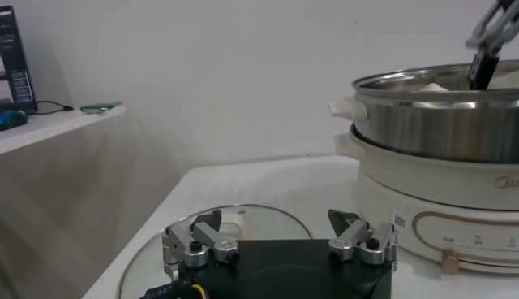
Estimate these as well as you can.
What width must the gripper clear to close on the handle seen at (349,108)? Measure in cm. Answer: Close to 5.2 cm.
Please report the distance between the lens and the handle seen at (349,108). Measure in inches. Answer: Approximately 14.5 in.
